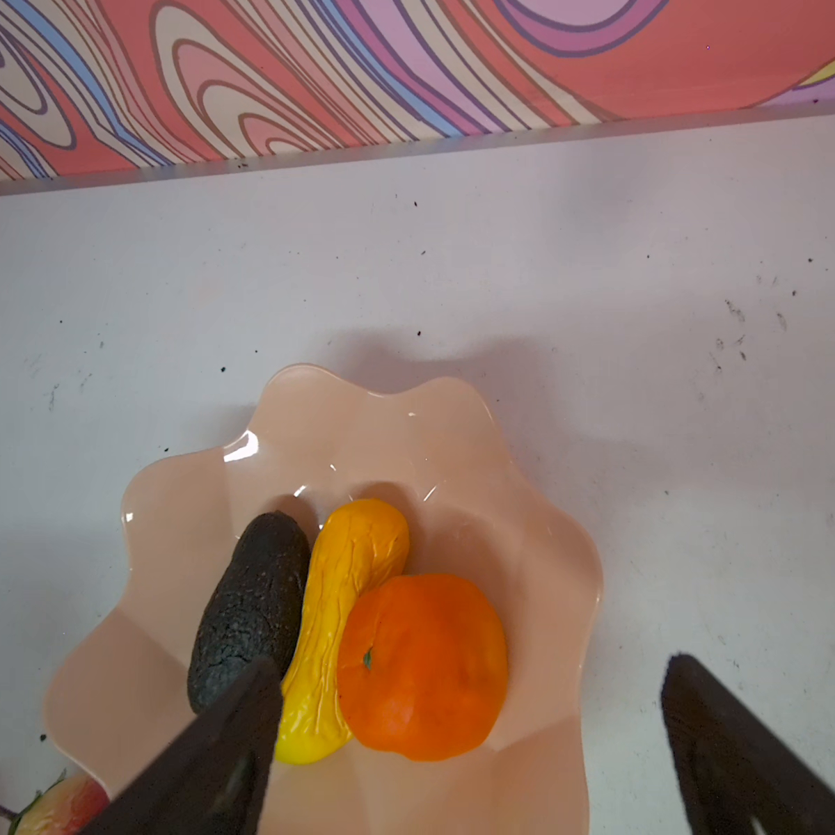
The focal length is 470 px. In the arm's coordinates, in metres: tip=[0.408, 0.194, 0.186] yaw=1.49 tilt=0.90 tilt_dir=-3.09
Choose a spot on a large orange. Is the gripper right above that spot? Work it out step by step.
Large orange: pixel (424, 665)
Spot straight below the gripper: (509, 658)
Error right in the image ≈ -0.031 m
Error up in the image ≈ -0.002 m
Image right, in the arm's axes = (cos(yaw), sin(yaw)) = (cos(1.49), sin(1.49)) = (0.081, 0.997)
Image up, in the arm's axes = (-sin(yaw), cos(yaw)) = (-0.997, 0.081)
Move = error right × image right + error up × image up = -0.031 × (0.081, 0.997) + (-0.002) × (-0.997, 0.081) = (-0.001, -0.031) m
Goal = tip + move = (0.408, 0.194) + (-0.001, -0.031) = (0.407, 0.163) m
Length of the move = √((-0.001)² + (-0.031)²) = 0.031 m
Lined up (within 0.02 m)? 0.031 ≥ 0.02, so no
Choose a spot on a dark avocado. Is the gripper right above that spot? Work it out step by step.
Dark avocado: pixel (252, 616)
Spot straight below the gripper: (509, 658)
Error right in the image ≈ -0.121 m
Error up in the image ≈ 0.017 m
Image right, in the arm's axes = (cos(yaw), sin(yaw)) = (cos(1.49), sin(1.49)) = (0.081, 0.997)
Image up, in the arm's axes = (-sin(yaw), cos(yaw)) = (-0.997, 0.081)
Move = error right × image right + error up × image up = -0.121 × (0.081, 0.997) + 0.017 × (-0.997, 0.081) = (-0.027, -0.119) m
Goal = tip + move = (0.408, 0.194) + (-0.027, -0.119) = (0.381, 0.075) m
Length of the move = √((-0.027)² + (-0.119)²) = 0.122 m
Lined up (within 0.02 m)? 0.122 ≥ 0.02, so no
